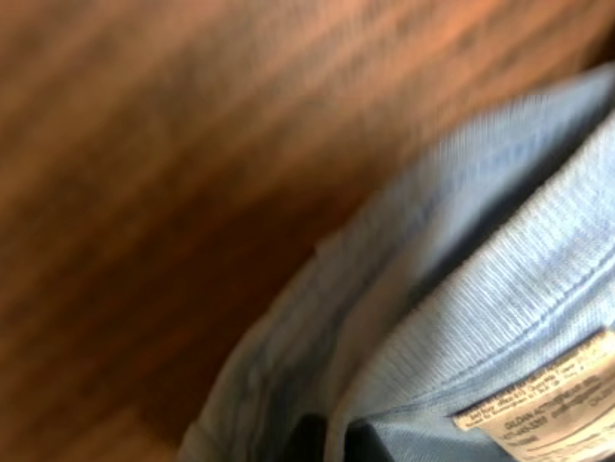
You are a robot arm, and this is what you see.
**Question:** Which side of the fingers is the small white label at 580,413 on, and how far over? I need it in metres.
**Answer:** Something like 0.054 metres to the right.

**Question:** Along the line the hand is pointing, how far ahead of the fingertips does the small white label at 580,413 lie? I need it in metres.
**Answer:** It's 0.010 metres.

